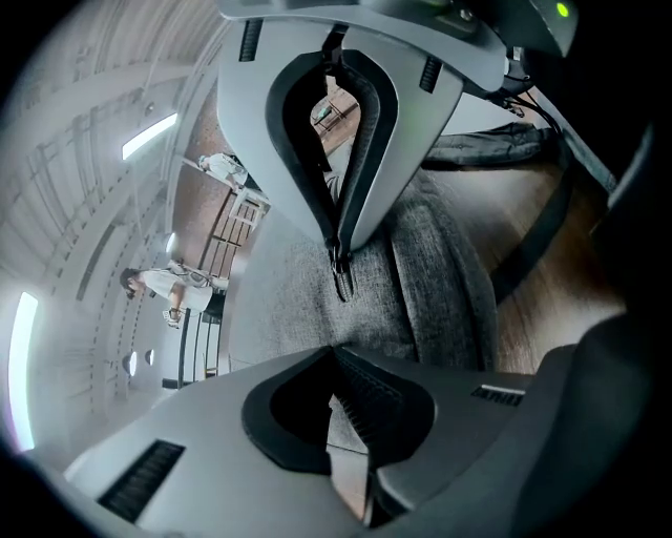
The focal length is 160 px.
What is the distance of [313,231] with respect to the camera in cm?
7.1

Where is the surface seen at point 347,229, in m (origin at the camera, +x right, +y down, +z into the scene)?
(0.006, -0.016, 0.069)

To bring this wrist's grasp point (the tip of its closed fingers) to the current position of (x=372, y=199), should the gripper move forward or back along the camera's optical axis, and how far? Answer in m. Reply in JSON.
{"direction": "back", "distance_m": 0.052}

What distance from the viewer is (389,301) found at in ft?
0.326

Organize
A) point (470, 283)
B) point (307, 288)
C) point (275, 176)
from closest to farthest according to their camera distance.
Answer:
point (275, 176) → point (470, 283) → point (307, 288)

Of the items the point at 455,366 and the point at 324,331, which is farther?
the point at 324,331

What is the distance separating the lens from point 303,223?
68 mm

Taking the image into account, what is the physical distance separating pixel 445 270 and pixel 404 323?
43mm

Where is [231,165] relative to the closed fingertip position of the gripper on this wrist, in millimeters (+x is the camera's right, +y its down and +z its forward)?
(-1574, -1604, 1862)

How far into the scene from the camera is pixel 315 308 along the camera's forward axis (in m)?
0.122

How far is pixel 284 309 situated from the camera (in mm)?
135

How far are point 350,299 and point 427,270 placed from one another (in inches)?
2.21

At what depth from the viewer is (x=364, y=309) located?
105mm

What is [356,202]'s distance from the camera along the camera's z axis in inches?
2.34

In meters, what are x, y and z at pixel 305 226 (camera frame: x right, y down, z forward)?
(-0.013, -0.018, 0.070)

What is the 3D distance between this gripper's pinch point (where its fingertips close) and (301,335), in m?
0.035

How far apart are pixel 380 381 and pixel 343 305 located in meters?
0.060

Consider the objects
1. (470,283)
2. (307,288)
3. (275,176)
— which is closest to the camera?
(275,176)

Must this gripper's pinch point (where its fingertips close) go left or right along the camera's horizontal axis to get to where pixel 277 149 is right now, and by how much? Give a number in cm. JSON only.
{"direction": "left", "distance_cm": 2.7}

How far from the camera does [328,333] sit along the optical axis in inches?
4.45

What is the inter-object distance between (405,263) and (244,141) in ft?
0.351

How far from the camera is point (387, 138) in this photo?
0.138ft

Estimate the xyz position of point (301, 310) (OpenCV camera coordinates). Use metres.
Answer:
(-0.026, 0.037, 0.127)

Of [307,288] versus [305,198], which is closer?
[305,198]

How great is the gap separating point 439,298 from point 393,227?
5.8 cm

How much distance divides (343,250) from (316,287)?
57mm
